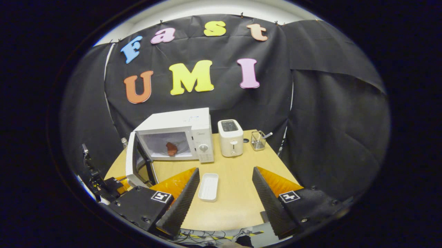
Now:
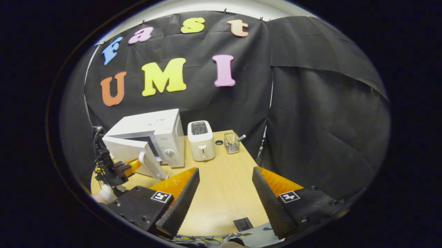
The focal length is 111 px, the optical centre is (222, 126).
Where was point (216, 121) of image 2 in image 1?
[241, 120]
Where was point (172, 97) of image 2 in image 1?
[199, 97]
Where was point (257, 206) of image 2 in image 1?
hidden
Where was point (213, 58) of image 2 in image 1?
[238, 61]
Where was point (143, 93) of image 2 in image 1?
[172, 92]
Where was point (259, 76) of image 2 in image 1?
[280, 79]
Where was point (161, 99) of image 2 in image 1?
[188, 99]
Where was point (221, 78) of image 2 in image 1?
[246, 80]
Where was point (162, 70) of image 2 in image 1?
[190, 71]
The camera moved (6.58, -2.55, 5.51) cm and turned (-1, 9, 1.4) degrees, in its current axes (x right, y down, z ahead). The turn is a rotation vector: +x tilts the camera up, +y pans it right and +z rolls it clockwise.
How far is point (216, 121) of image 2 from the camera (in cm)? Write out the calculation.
Match in image 1: (241, 120)
Lens distortion: small
With the camera's turn undone = (241, 120) rotated by (1, -9, -1.4) degrees = (223, 118)
Shift in x = 223 - 216 = 7 px, too small to triangulate
Depth by eye ≈ 93.6 cm
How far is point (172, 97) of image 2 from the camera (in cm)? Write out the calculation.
Match in image 1: (199, 97)
Lens distortion: too large to triangulate
Depth by eye ≈ 76.2 cm
